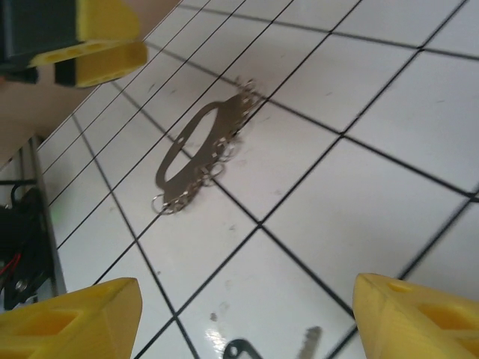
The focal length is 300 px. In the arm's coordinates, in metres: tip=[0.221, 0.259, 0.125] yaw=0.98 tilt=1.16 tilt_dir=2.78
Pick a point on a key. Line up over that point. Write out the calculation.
Key: pixel (307, 344)
Spot straight below the gripper: (334, 341)
Offset right in the image ≈ -0.017 m
Offset up in the image ≈ 0.000 m
Image right, in the arm's axes = (cos(yaw), sin(yaw)) = (cos(0.98), sin(0.98)) = (0.557, 0.830)
Image up, in the arm's axes = (-sin(yaw), cos(yaw)) = (-0.830, 0.557)
Move = offset right × image right + offset up × image up = -0.017 × (0.557, 0.830) + 0.000 × (-0.830, 0.557) = (-0.009, -0.014) m
Goal = tip + move = (0.221, 0.259) + (-0.009, -0.014) = (0.212, 0.245) m
Distance to move = √((-0.009)² + (-0.014)²) = 0.017 m
Lined up before the move (within 0.02 m)? 0.017 < 0.02, so yes
